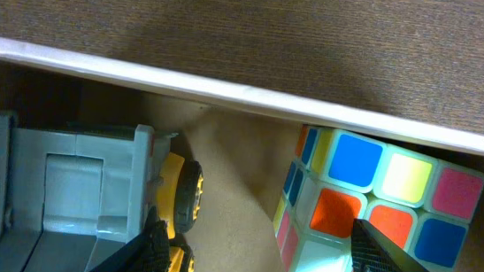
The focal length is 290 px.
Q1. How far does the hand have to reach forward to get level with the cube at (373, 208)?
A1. Estimated 1.4 centimeters.

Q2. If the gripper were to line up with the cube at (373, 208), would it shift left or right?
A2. It's right for the cube at (373, 208).

